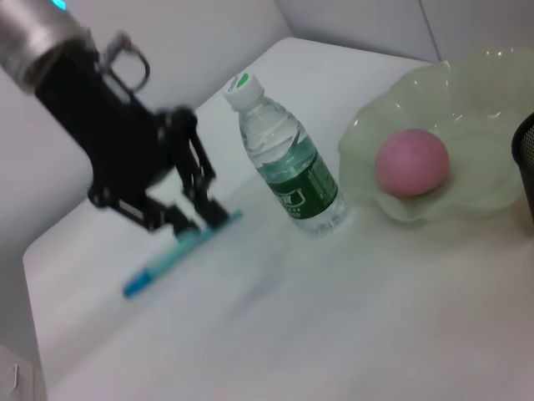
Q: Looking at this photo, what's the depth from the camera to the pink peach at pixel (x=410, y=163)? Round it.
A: 44 centimetres
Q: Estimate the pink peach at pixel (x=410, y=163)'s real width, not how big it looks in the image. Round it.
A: 6 centimetres
